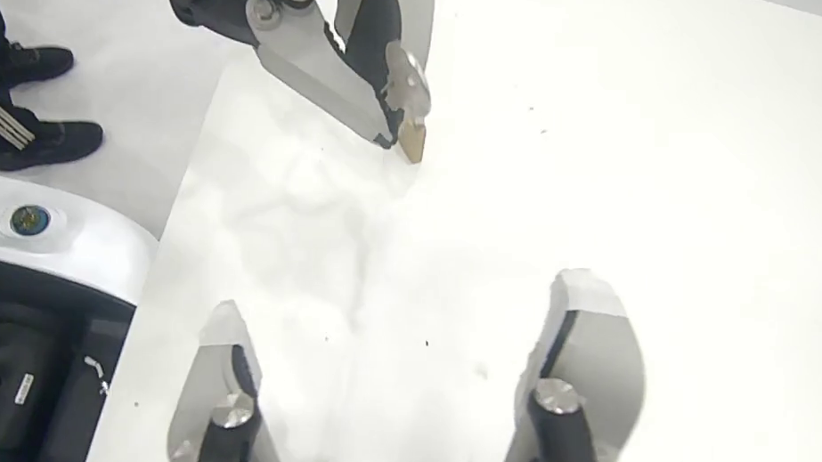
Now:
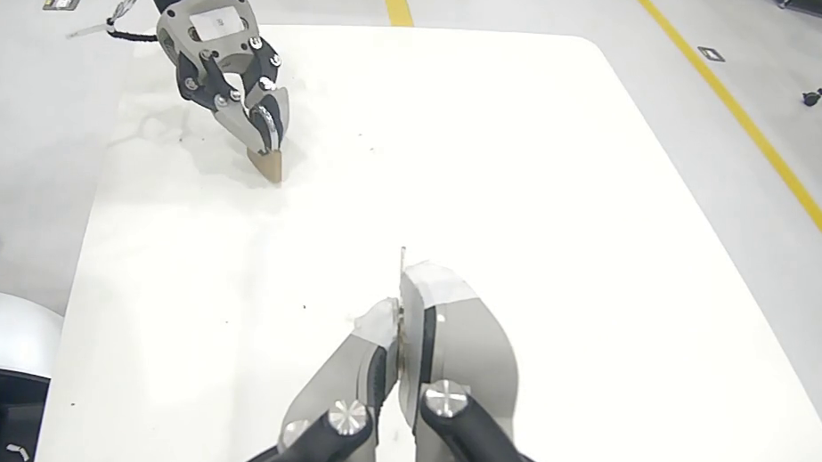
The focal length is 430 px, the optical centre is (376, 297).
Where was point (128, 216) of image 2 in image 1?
[238, 168]
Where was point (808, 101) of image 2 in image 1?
out of view
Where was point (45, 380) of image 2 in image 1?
[131, 306]
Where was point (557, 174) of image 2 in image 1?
[798, 207]
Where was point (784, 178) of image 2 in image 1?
out of view
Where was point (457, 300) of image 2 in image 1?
moved
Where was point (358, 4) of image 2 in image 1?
out of view
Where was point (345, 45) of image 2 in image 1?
out of view
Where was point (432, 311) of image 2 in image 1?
moved
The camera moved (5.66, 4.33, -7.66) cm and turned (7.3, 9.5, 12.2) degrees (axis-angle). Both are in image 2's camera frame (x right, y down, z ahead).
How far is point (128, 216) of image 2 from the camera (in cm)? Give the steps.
Same point in image 1: (238, 168)
Lens distortion: small
Corrected for the turn = (238, 168) rotated by (-7.3, -9.5, -12.2) degrees = (139, 259)
Disparity in y = 259 - 216 = 43 px
Pixels from centre = 259 - 297 = -38 px
Depth = (focal length * move down - pixels from centre * move ahead) / disparity = (430 * 4.33 - (-38) * (-7.66)) / 43 = (1861.9 - 291.08) / 43 = 1570.82 / 43 = 36.5 cm
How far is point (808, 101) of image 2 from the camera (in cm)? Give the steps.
Same point in image 1: out of view, so can't triangulate
Depth by eye ≈ 217.5 cm
